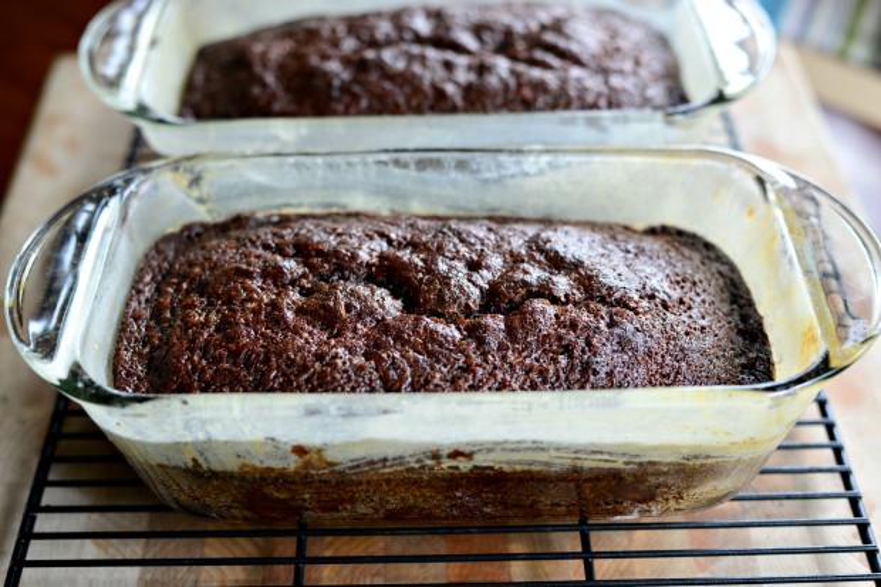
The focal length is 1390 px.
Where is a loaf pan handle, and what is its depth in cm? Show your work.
Pixel: (837, 267)
Opposite edges: (807, 179), (863, 353)
Apparent size = √((863 − 807)² + (353 − 179)²) = 183 px
Real size ≈ 5.8 cm
Distance from the camera = focal length × real size / apparent size = 1390 × 5.8 / 183 = 44.1 cm
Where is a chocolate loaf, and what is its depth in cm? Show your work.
Pixel: (431, 306)
Opposite edges: (124, 311), (755, 311)
Apparent size = 755 − 124 = 631 px
Real size ≈ 20.4 cm
Distance from the camera = focal length × real size / apparent size = 1390 × 20.4 / 631 = 44.9 cm
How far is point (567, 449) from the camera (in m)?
0.413
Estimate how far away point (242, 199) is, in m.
0.498
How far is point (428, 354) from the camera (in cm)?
43.2
